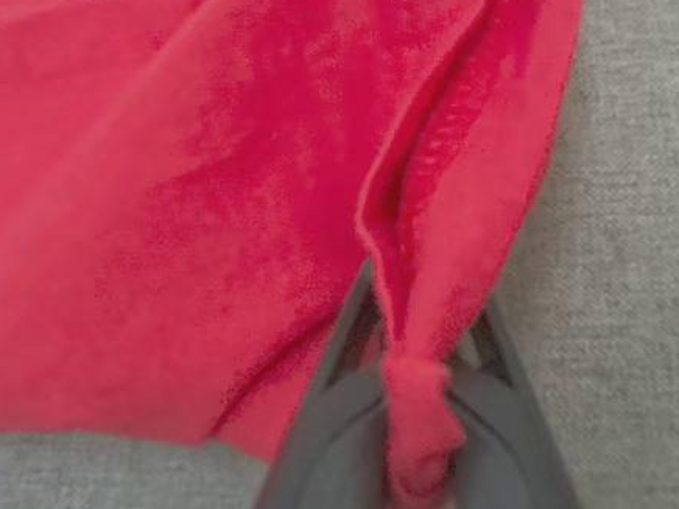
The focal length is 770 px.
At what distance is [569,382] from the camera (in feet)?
0.35

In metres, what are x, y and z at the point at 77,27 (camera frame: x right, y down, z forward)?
(-0.046, -0.040, 0.141)

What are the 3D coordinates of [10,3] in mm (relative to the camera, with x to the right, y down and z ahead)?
(-61, -47, 149)

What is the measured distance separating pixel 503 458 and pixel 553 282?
5.1 centimetres

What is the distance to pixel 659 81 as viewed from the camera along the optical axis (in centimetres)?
12.5

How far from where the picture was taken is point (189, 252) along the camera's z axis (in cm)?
11.4

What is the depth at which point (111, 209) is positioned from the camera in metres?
0.11

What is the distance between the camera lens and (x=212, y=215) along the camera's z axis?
0.373 feet

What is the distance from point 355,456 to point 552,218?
6.0 centimetres

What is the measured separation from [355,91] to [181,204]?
30mm

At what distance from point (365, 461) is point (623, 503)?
0.147 ft

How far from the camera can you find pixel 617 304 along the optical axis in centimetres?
11.0

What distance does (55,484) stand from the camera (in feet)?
0.39

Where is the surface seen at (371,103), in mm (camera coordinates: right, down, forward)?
(5, -23, 114)

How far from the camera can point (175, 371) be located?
11.3cm

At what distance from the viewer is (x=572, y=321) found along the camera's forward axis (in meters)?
0.11
